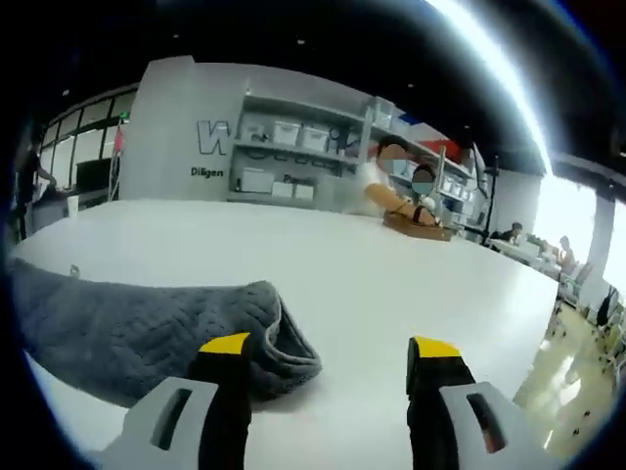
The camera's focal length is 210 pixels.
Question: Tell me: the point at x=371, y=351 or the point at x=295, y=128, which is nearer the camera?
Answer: the point at x=371, y=351

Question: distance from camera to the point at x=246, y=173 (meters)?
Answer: 2.16 metres

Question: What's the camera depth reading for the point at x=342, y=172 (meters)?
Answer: 2.98 metres

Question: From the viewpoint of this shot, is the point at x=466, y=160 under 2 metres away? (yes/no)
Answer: no

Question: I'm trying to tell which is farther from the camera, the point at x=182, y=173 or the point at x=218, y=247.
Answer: the point at x=182, y=173

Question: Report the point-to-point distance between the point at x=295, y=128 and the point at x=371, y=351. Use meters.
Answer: 2.23 metres

